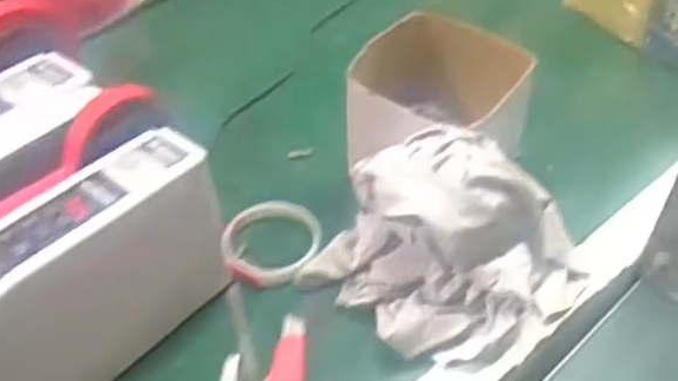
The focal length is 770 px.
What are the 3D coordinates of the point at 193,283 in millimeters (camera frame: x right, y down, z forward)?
(-113, 74, 622)

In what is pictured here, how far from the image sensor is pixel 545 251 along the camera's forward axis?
64.5cm

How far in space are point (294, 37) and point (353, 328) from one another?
44.2 centimetres

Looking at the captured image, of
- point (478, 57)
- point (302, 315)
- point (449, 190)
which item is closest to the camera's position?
point (449, 190)

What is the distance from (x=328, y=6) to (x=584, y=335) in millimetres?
561

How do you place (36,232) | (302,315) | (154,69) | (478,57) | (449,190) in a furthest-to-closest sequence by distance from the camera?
1. (154,69)
2. (478,57)
3. (302,315)
4. (449,190)
5. (36,232)

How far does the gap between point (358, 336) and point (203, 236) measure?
147mm

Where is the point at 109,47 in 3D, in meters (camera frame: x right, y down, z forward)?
(-0.244, -0.152, 0.887)

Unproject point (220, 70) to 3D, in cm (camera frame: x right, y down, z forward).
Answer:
(-12.8, -13.2, 89.1)

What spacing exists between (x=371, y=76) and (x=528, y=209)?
0.201 metres

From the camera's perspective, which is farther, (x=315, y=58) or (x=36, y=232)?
(x=315, y=58)

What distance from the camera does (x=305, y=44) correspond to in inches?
37.19

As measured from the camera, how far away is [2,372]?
1.722 feet

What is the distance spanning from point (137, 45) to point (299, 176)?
0.273 metres

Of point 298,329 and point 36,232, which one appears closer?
point 36,232

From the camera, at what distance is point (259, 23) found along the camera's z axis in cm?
97.0

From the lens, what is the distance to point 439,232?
22.80 inches

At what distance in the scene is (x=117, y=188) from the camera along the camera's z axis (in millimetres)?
556

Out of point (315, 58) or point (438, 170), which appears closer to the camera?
point (438, 170)

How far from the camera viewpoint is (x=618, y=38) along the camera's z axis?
3.084 feet

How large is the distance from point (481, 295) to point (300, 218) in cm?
18.6

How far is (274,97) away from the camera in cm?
86.4

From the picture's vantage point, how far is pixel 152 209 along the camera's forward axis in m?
0.557
